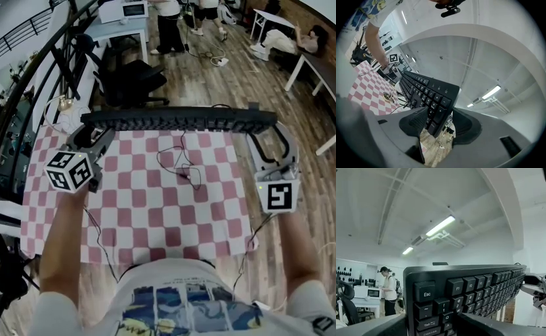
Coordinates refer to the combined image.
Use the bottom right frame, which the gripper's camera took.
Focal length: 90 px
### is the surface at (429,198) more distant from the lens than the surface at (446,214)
Nope

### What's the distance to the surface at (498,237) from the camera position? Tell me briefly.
It's about 9.2 feet away.

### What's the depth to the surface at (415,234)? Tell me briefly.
13.9 feet from the camera.

